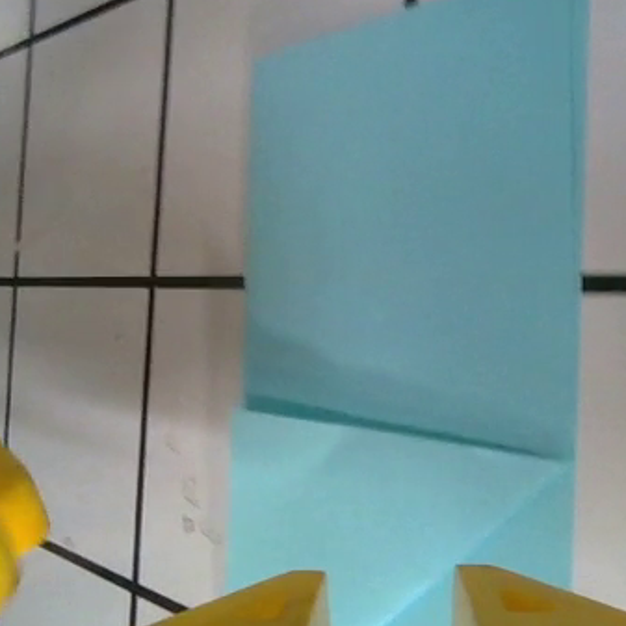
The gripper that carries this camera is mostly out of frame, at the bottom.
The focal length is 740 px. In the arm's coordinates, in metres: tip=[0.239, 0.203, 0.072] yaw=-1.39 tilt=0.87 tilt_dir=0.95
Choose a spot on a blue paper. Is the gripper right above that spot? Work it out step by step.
Blue paper: at (404, 430)
Where the gripper would land: (596, 541)
Offset right in the picture ≈ -0.045 m
Offset up in the picture ≈ 0.021 m
Picture right, in the arm's axes = (cos(yaw), sin(yaw)) = (cos(-1.39), sin(-1.39)) = (0.180, -0.984)
Picture up, in the arm's axes = (-sin(yaw), cos(yaw)) = (0.984, 0.180)
Move = offset right × picture right + offset up × picture up = -0.045 × (0.180, -0.984) + 0.021 × (0.984, 0.180) = (0.013, 0.048) m
Goal = tip + move = (0.239, 0.203) + (0.013, 0.048) = (0.252, 0.251) m
Length of the move = √(0.013² + 0.048²) = 0.050 m
Lined up (within 0.02 m)? 0.050 ≥ 0.02, so no
